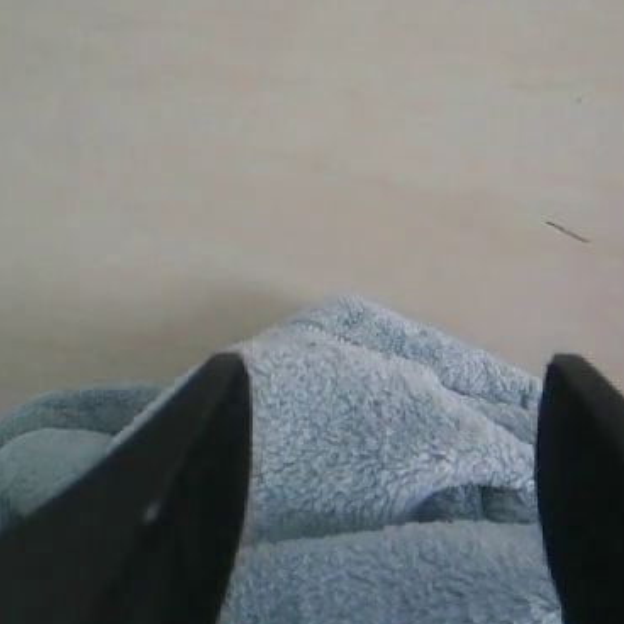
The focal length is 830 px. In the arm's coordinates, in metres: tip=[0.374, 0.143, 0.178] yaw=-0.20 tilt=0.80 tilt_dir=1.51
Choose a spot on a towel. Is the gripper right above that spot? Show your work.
Towel: at (392, 506)
Where the gripper would land: (448, 494)
Gap right in the picture ≈ -0.015 m
Gap up in the picture ≈ -0.004 m
Picture right, in the arm's axes = (cos(yaw), sin(yaw)) = (cos(-0.20), sin(-0.20)) = (0.980, -0.199)
Picture up, in the arm's axes = (-sin(yaw), cos(yaw)) = (0.199, 0.980)
Move = gap right × picture right + gap up × picture up = -0.015 × (0.980, -0.199) + (-0.004) × (0.199, 0.980) = (-0.015, -0.001) m
New position = tip + move = (0.374, 0.143) + (-0.015, -0.001) = (0.359, 0.142) m
Length of the move = √((-0.015)² + (-0.001)²) = 0.015 m
Lined up (within 0.02 m)? 0.015 < 0.02, so yes
